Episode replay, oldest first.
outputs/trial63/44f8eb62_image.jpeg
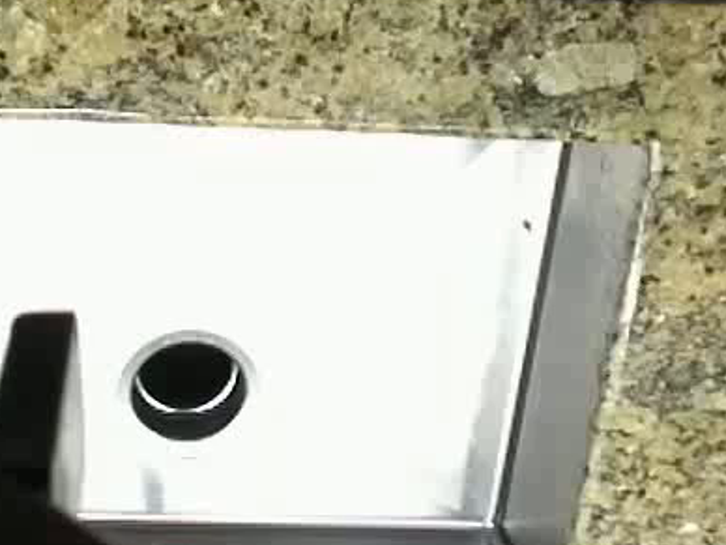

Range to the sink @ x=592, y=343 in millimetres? 968 millimeters.
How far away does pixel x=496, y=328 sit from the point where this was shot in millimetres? 1091 millimeters.
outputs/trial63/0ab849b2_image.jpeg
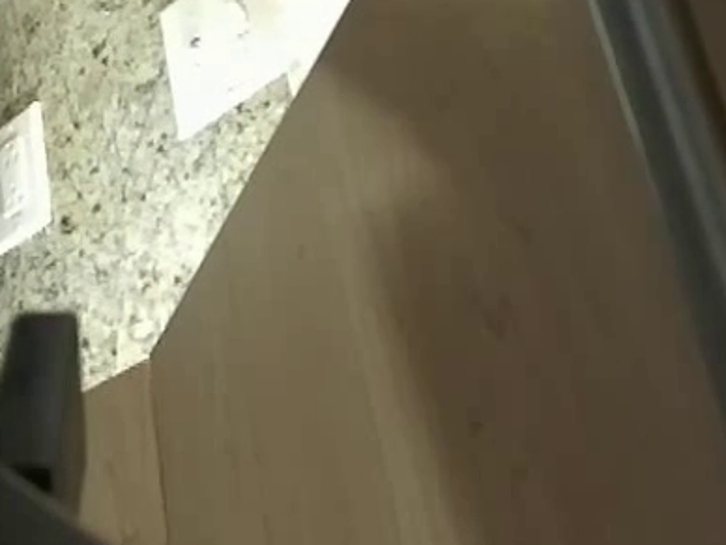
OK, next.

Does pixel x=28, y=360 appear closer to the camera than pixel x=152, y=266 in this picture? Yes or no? Yes.
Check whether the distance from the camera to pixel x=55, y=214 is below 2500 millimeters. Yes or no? Yes.
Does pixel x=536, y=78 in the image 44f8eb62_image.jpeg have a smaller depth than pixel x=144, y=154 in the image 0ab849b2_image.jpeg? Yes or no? Yes.
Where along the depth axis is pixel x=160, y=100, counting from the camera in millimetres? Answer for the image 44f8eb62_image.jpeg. 794 millimeters.
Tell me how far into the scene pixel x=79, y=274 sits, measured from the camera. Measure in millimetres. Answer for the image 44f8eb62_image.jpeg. 1006 millimeters.
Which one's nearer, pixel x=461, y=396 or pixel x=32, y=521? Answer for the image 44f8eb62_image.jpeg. Pixel x=32, y=521.
